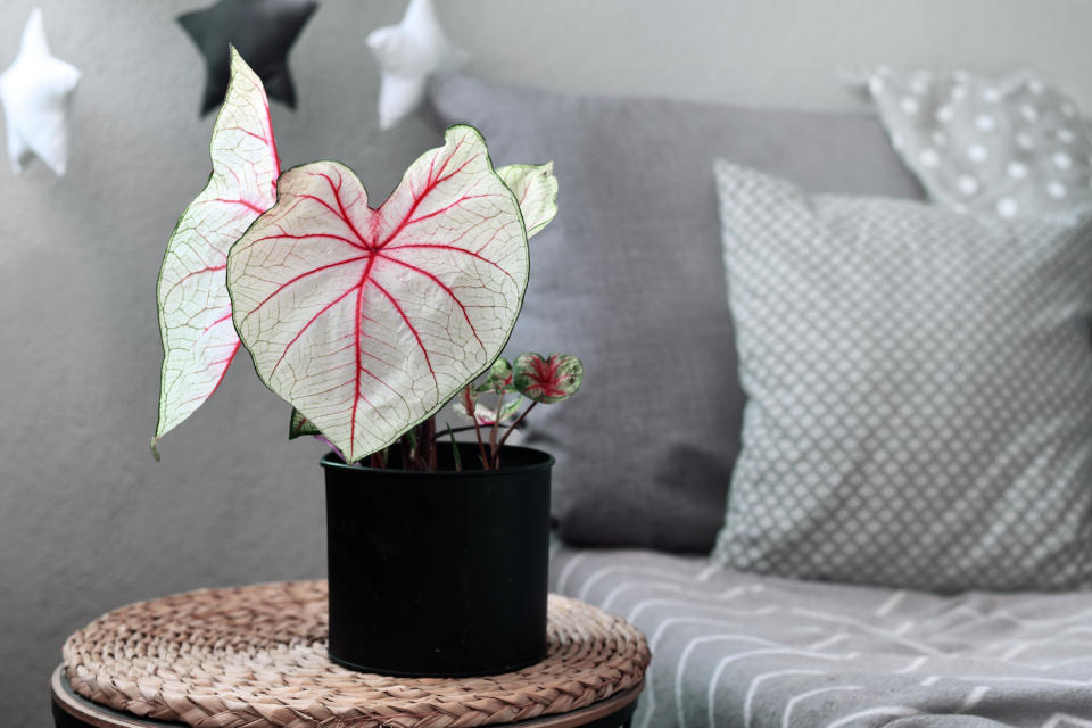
Let me know the depth of the black plastic pot. Round it. Say it as you would aloud.

ninety-three centimetres

Let me know the depth of the houseplant. Round it. Say it as you would aloud.

eighty-five centimetres

Let me know the depth of the white caladium leaf at (209, 246). Round it. Say it as you would aloud.

ninety-one centimetres

